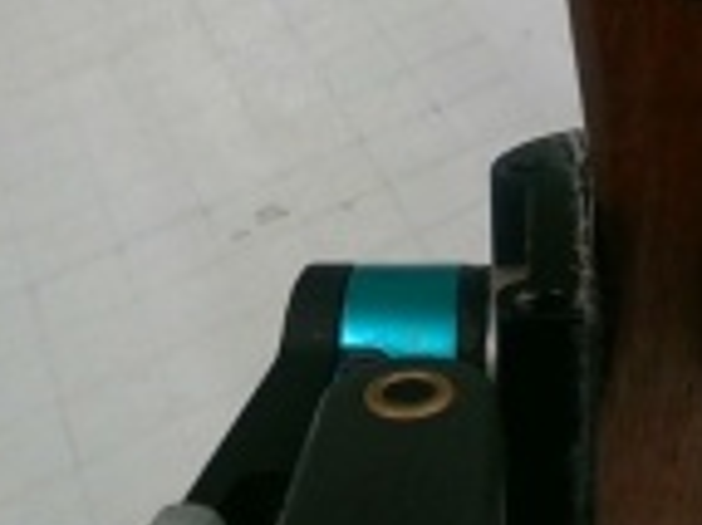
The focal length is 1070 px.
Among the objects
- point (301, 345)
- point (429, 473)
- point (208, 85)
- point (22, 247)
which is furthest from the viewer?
point (208, 85)

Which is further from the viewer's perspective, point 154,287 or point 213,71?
point 213,71

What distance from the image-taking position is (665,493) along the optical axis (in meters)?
0.100

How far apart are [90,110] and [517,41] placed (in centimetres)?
13.0

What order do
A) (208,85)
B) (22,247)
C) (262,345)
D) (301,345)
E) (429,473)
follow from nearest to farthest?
(429,473)
(301,345)
(262,345)
(22,247)
(208,85)

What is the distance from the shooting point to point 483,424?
2.55 inches

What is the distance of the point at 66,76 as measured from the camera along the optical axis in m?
0.350

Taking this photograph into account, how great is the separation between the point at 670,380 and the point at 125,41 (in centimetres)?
29.1

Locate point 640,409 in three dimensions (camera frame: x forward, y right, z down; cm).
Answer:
(9.6, 2.6, 1.3)

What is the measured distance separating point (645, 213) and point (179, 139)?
249 mm

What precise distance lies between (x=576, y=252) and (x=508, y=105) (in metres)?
0.225

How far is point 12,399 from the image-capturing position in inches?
10.92

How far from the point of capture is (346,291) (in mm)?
88

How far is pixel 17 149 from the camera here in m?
0.333

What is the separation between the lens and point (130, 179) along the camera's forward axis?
315 millimetres

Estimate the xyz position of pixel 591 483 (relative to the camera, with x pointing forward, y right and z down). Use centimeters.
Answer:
(7.8, 1.8, 1.6)

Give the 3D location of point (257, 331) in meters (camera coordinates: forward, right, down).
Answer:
(0.272, -0.021, 0.016)

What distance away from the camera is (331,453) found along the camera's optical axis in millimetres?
64

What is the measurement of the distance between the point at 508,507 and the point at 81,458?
198mm

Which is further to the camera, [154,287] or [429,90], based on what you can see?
[429,90]

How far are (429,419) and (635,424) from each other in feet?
0.122

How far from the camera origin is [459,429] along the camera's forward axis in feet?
0.212

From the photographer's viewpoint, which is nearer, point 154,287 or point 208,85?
point 154,287
